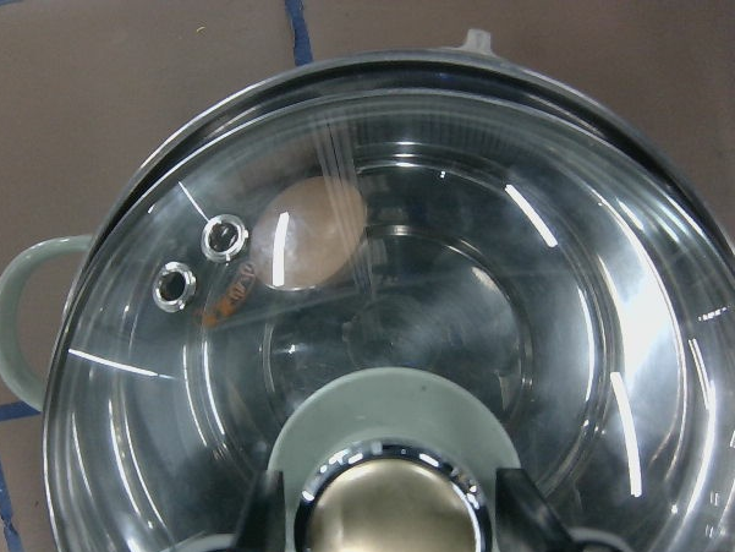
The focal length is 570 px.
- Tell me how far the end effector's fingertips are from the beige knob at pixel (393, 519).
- about 0.025 m
